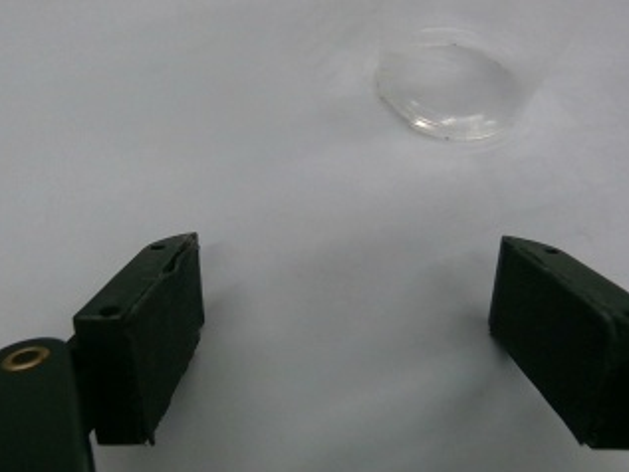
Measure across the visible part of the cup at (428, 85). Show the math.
Actual span ≈ 4.9 cm
Edge pixels: (377, 68), (514, 114)
Span in pixels = sqrt((514 - 377)^2 + (114 - 68)^2) = 145 px
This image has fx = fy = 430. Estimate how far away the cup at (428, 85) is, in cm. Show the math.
Depth = focal length * actual span / span in pixels = 430 * 4.9 / 145 = 14.5 cm
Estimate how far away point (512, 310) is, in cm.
8.3
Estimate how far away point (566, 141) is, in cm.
13.5
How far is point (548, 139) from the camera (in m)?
0.136
